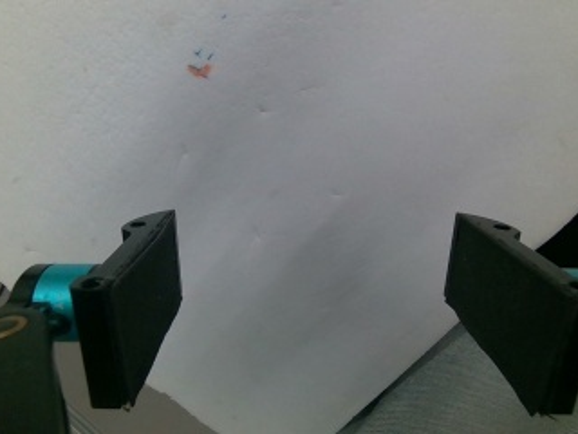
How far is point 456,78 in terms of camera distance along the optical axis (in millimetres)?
148

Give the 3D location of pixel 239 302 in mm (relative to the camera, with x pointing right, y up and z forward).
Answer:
(-22, -37, 171)

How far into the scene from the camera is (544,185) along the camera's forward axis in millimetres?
154

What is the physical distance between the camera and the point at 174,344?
177 mm

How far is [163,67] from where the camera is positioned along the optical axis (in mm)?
155

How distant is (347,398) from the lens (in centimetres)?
17.8

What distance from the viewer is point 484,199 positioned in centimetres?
15.6

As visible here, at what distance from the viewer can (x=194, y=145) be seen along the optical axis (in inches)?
6.27

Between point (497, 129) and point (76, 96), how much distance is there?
0.553ft

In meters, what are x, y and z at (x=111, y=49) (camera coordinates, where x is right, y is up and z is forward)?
(-0.072, 0.068, 0.155)

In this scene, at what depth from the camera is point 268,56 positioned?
5.96 inches

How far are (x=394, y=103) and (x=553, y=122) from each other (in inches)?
2.33

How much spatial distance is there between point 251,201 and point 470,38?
0.336 feet

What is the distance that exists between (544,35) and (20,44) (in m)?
0.204

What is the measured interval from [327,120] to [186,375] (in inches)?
5.12

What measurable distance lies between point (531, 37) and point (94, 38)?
6.58 inches

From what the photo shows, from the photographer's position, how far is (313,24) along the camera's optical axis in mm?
148

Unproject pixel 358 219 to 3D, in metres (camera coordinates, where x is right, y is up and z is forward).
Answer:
(0.028, -0.001, 0.160)
